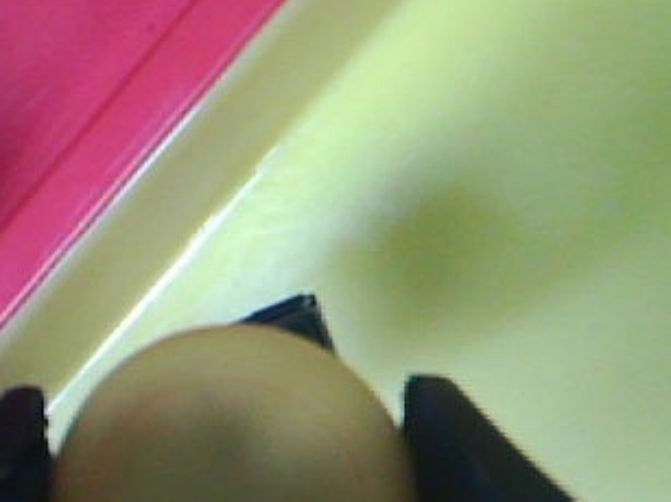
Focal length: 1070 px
Q1. I want to know how far point 25,14 is from the camera. Roughly is fine.
A1. 0.25 metres

Q2. Estimate the distance between the camera and point 110,271. Roughly is fine.
A2. 0.23 metres

Q3. Tell me the distance from the viewpoint to point 619,489. Roughly is fine.
A3. 0.24 metres

Q4. Less than 0.54 metres between the lens and point 436,350? (Y/N)
A4. Y

Q5. I need to know: is point 29,99 over 0.38 metres from the camera? (Y/N)
A5. N

Q6. Check whether the distance from the camera to point 409,22 exceeds 0.4 metres. (Y/N)
A6. N

